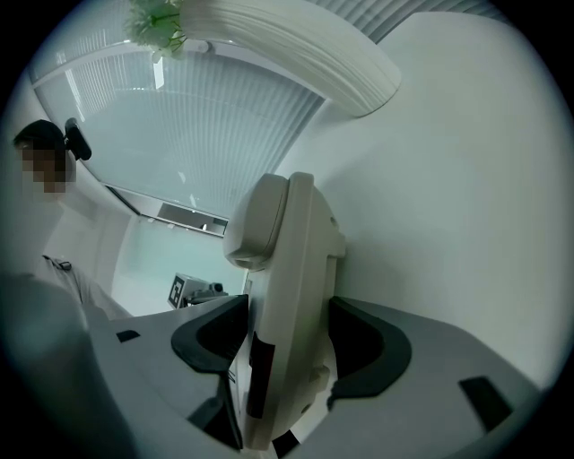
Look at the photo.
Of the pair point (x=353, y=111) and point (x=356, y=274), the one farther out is point (x=353, y=111).
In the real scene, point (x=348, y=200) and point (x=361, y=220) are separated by 3.0 cm, point to point.
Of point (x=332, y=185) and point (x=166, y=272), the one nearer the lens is point (x=332, y=185).
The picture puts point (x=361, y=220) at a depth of 10.8 cm.
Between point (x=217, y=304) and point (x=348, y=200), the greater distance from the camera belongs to point (x=348, y=200).
